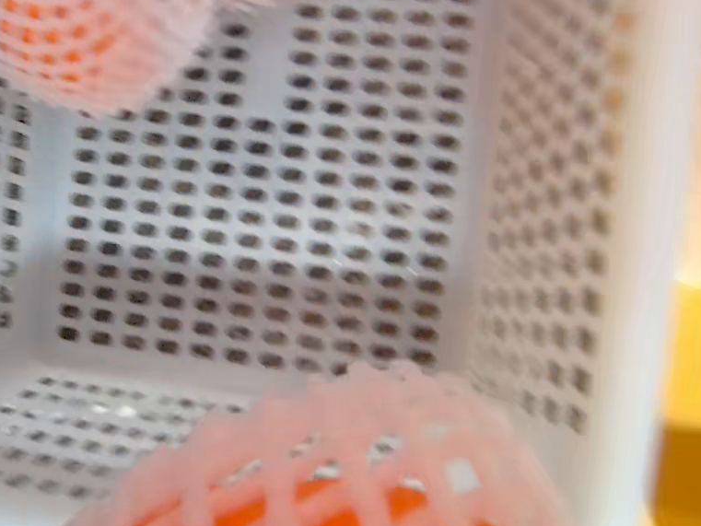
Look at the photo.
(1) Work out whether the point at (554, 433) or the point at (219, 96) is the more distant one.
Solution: point at (219, 96)
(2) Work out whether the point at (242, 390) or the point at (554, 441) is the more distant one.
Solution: point at (242, 390)
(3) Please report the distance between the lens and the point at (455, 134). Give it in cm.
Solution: 27.0
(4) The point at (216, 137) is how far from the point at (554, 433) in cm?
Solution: 18.2
